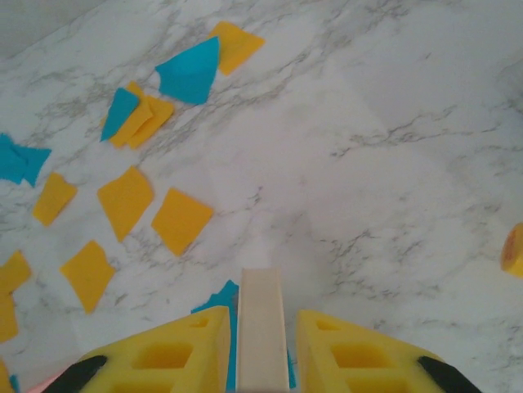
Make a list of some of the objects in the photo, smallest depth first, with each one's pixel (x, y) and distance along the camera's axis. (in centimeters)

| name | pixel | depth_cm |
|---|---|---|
| yellow cylindrical object | [511, 255] | 17.3 |
| blue fabric piece | [226, 295] | 25.3 |
| yellow fabric piece | [181, 219] | 28.7 |
| yellow fabric piece | [89, 273] | 30.2 |
| yellow fabric piece | [123, 200] | 31.5 |
| yellow fabric piece | [237, 45] | 32.7 |
| yellow fabric piece | [162, 110] | 33.2 |
| blue fabric piece | [188, 77] | 33.4 |
| yellow fabric piece | [142, 112] | 34.1 |
| yellow fabric piece | [56, 193] | 34.7 |
| blue fabric piece | [124, 102] | 35.4 |
| blue fabric piece | [35, 158] | 37.6 |

